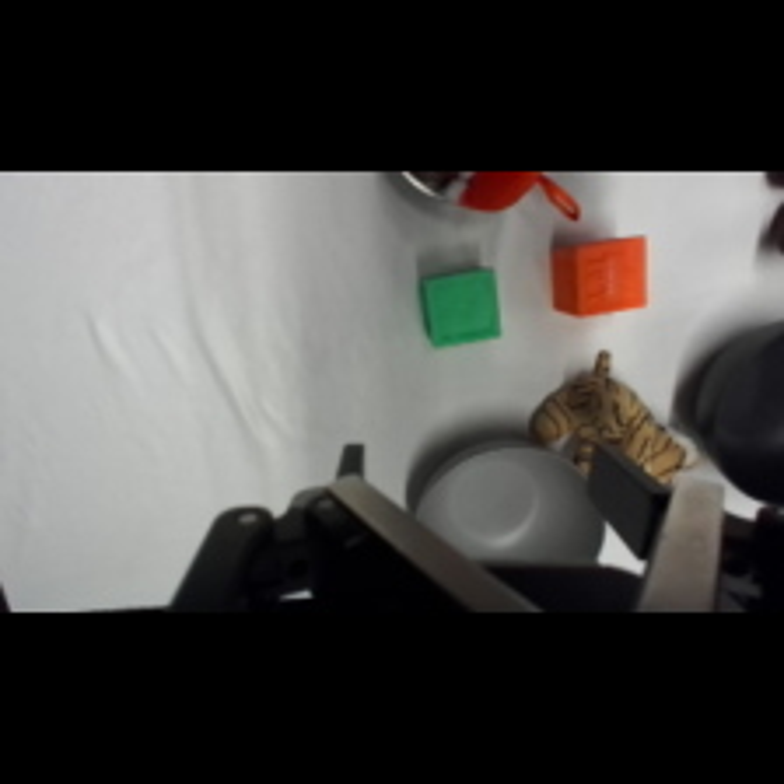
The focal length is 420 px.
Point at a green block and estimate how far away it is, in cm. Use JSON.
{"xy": [463, 309], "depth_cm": 33.4}
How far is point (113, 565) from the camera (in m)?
0.45
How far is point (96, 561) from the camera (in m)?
0.45
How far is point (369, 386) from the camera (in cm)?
40.4
